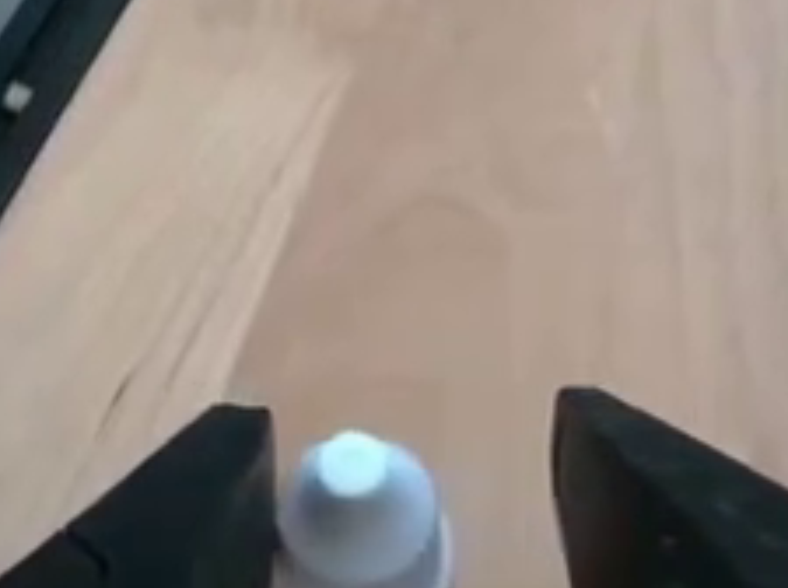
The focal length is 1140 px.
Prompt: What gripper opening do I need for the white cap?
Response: 1.3 centimeters

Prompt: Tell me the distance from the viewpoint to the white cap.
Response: 9.4 centimeters

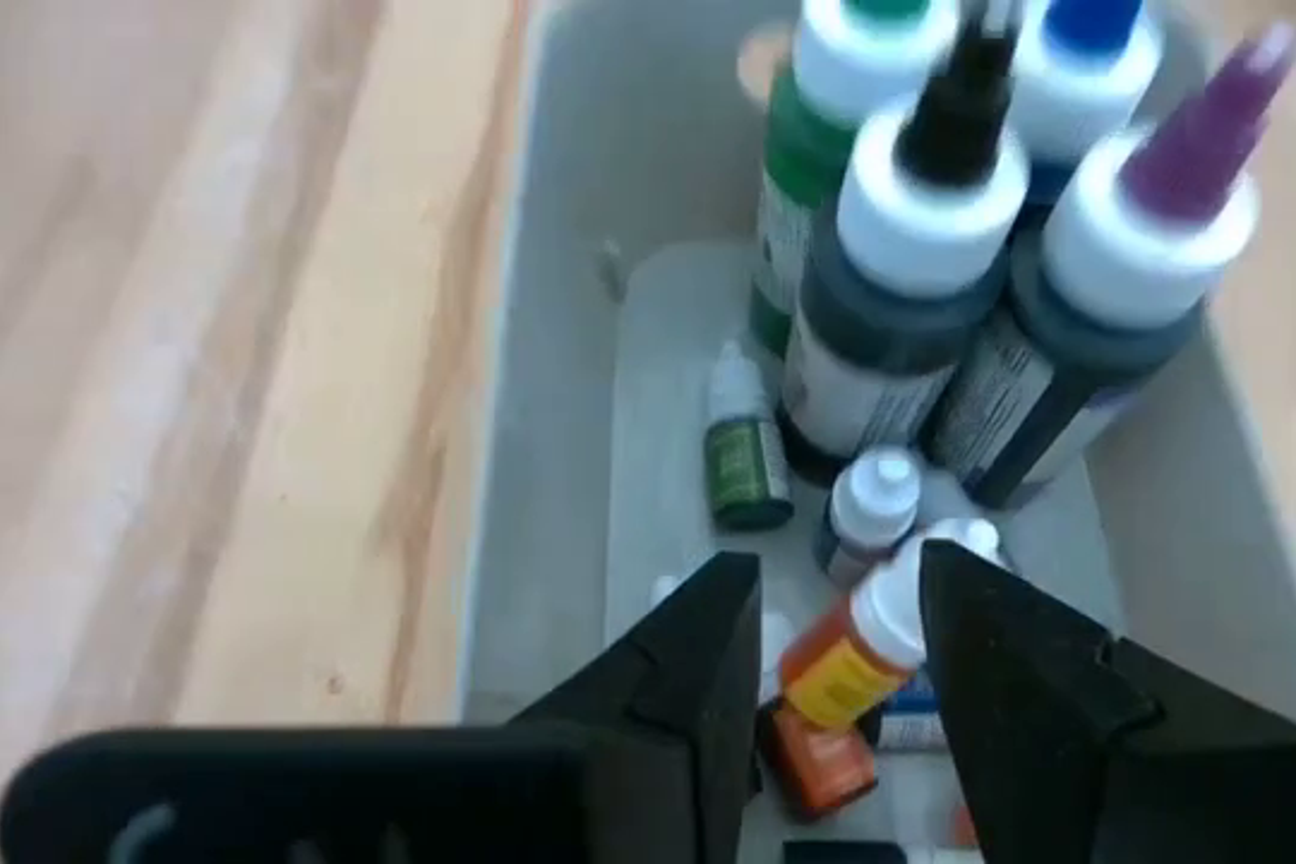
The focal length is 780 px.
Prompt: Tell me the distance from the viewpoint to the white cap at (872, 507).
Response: 14.8 centimeters

